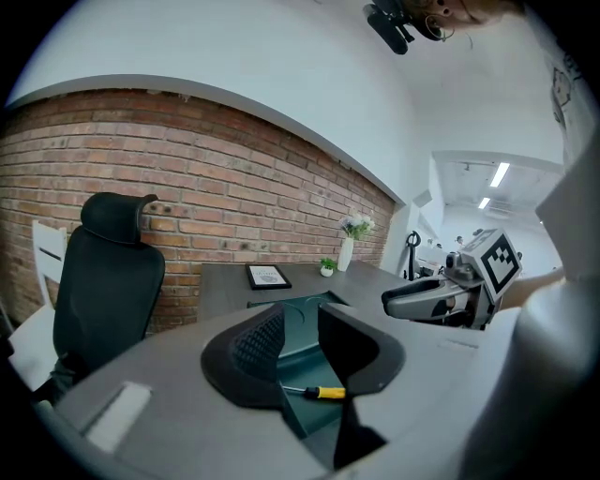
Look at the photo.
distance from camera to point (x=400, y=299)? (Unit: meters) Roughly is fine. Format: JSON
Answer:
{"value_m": 0.15}
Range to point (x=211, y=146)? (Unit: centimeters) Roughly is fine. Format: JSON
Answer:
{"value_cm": 45}
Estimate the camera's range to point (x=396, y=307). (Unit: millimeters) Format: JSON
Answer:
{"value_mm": 148}
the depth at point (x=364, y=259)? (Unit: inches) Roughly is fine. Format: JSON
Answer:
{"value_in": 50}
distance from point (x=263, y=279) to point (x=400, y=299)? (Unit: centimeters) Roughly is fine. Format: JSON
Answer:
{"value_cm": 47}
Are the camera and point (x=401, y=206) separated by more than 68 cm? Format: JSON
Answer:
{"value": true}
